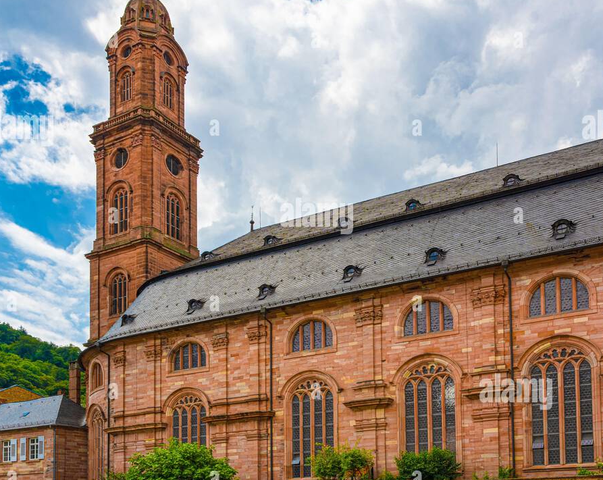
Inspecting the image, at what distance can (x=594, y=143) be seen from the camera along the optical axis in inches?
1807

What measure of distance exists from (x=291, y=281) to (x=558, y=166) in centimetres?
1595

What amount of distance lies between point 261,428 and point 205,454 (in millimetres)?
5335

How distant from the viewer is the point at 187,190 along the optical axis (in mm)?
68853

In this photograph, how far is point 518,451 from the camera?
35.8 meters

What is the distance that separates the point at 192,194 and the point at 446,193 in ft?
89.2

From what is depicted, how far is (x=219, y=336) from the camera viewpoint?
155 ft

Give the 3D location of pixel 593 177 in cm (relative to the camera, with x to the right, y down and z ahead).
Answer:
(1394, -300, 3944)

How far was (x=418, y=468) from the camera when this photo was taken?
36.8 m

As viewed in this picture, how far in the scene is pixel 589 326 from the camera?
116 ft

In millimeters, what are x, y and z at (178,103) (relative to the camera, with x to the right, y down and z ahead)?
(-10444, -11591, 70883)

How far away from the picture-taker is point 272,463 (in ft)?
143

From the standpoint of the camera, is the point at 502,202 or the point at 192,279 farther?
the point at 192,279

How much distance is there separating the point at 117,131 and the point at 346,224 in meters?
26.2

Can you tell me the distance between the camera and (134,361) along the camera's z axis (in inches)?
2025

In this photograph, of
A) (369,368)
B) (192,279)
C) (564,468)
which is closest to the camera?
(564,468)

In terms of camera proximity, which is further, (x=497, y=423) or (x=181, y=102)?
(x=181, y=102)

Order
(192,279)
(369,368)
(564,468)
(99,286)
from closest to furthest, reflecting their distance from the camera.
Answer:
(564,468) → (369,368) → (192,279) → (99,286)

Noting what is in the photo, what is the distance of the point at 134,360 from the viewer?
51.5 m

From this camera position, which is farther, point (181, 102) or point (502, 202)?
point (181, 102)

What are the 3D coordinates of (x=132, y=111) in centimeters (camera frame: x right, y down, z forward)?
(-1332, -1017, 6586)

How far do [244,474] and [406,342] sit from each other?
11.7 metres

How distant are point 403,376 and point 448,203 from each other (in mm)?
9645
